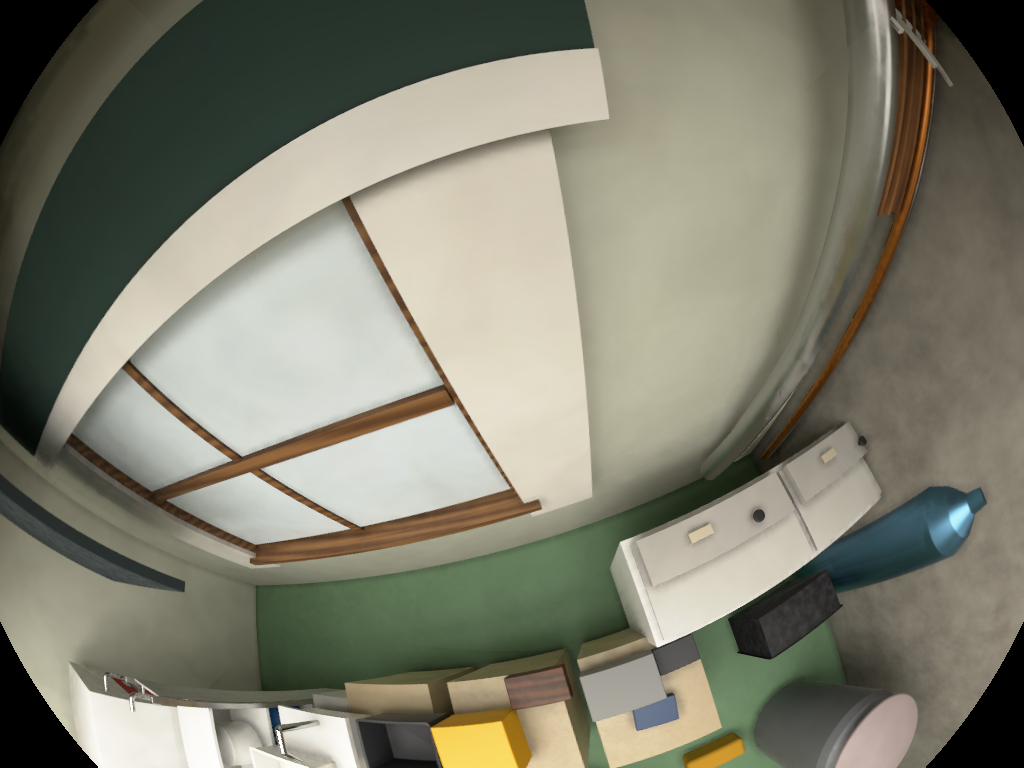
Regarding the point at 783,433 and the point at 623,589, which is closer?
the point at 623,589

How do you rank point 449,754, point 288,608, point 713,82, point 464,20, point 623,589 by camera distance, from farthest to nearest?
1. point 288,608
2. point 623,589
3. point 449,754
4. point 713,82
5. point 464,20

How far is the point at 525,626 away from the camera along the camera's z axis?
1.783 meters

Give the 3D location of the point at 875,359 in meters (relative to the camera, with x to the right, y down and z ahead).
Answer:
(1.553, -0.105, 0.850)

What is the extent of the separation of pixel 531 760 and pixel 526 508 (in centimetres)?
120.8

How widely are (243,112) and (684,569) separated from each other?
156.7 cm

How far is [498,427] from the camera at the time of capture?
2.740 ft

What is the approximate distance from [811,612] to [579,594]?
1.439 meters

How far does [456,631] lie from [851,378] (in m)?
2.698

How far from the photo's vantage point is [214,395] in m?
0.603

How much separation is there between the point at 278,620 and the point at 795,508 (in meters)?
3.740

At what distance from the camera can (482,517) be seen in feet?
4.169

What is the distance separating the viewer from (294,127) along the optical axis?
0.254 meters

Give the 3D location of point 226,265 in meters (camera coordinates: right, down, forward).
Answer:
(-0.397, -0.165, 0.335)

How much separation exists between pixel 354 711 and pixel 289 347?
5.950ft

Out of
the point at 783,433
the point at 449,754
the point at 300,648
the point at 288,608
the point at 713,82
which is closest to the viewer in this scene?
the point at 713,82

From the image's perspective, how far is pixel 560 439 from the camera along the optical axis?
953 mm

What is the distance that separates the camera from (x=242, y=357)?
561 mm

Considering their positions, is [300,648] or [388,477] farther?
[300,648]

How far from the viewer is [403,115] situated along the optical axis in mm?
281

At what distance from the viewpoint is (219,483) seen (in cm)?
86.3

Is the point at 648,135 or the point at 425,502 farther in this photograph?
the point at 425,502

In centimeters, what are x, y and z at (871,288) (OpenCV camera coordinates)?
(139.4, -37.0, 74.6)
